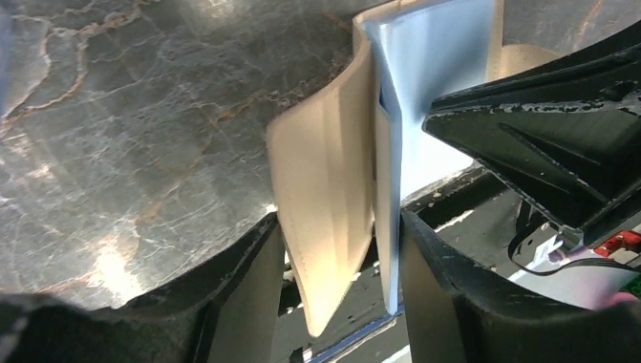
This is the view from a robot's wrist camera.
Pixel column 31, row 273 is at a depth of 6.0 in.
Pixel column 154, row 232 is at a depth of 6.6 in.
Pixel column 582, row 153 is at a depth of 6.0 in.
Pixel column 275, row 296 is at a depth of 4.9 in.
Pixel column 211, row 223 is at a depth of 7.0 in.
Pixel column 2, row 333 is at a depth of 1.3 in.
